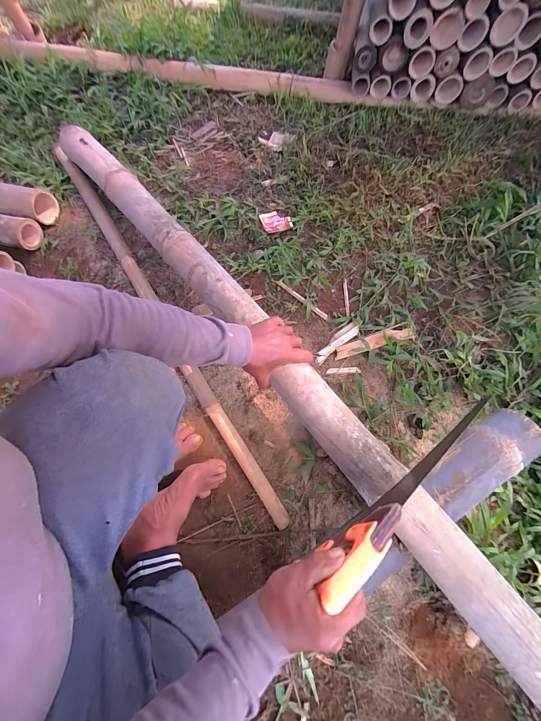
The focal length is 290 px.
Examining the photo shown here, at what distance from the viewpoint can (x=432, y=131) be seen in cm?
104.4

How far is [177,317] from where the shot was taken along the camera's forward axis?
1.318 ft

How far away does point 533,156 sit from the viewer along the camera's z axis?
103.6 cm

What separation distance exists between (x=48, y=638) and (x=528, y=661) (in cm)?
55.0

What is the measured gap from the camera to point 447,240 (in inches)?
33.85

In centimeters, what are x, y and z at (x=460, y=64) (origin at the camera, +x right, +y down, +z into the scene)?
(62.4, -97.3, 94.6)

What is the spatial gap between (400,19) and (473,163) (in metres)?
0.490

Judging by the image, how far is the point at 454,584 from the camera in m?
0.408

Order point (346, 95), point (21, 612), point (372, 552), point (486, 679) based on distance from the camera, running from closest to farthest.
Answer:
point (21, 612), point (372, 552), point (486, 679), point (346, 95)

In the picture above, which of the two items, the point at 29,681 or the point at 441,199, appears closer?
the point at 29,681

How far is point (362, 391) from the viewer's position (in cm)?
70.0

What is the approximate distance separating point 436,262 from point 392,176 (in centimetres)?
34.7

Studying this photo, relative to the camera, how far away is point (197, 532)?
1.894 ft

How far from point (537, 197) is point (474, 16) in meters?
0.565

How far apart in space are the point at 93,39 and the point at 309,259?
49.80 inches

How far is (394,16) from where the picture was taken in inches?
34.43

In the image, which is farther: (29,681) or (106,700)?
(106,700)

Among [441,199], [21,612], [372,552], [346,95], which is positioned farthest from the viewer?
[346,95]

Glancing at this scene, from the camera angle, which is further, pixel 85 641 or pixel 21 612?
pixel 85 641

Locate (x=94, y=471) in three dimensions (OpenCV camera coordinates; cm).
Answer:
(-16.6, 10.4, 27.1)

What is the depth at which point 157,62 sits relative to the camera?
102.0cm

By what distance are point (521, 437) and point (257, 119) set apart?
122.0 cm

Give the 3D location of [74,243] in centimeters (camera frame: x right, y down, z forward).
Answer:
(-54.2, -32.5, 79.7)
